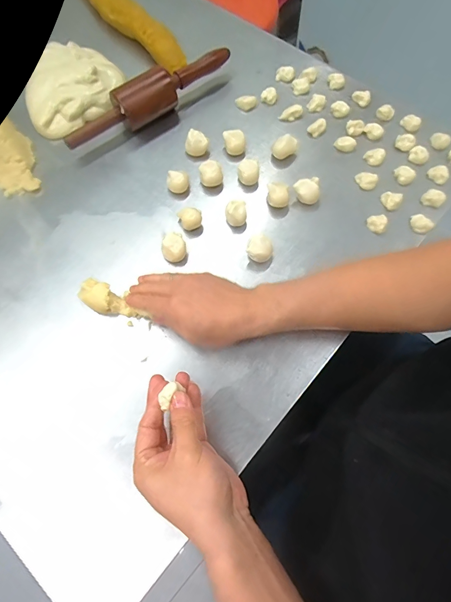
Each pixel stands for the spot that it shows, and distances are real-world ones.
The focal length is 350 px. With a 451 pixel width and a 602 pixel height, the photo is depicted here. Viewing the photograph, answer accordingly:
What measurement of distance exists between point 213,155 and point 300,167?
0.458 feet

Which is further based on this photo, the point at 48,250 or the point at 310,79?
the point at 310,79

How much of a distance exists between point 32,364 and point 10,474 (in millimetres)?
129

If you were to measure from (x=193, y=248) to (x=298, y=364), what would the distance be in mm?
217

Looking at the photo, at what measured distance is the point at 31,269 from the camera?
0.489 meters

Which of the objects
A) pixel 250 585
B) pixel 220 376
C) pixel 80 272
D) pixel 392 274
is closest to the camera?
pixel 250 585

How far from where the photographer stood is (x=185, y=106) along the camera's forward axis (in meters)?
0.610

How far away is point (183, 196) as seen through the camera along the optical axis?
0.525m

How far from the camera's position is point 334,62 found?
1.751 metres

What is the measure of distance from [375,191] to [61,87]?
0.515 m

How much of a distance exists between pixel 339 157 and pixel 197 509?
51.3 centimetres

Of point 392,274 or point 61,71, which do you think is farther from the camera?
point 61,71

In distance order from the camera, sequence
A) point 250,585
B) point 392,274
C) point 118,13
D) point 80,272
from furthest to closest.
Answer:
point 118,13 → point 80,272 → point 392,274 → point 250,585

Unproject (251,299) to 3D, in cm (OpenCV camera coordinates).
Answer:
(2.9, -0.2, 37.9)

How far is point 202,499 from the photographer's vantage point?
28.2 centimetres

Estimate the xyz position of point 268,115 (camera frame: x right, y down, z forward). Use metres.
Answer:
(0.072, -0.308, 0.578)

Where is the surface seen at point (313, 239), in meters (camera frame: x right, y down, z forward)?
(0.123, -0.086, 0.482)

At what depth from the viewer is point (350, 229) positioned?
1.600ft

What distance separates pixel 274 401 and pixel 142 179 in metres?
0.376

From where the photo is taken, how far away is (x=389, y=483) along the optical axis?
0.257 metres

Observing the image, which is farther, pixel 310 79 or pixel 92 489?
pixel 310 79

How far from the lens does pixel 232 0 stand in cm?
118.1

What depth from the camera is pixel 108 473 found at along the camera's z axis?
0.433 metres
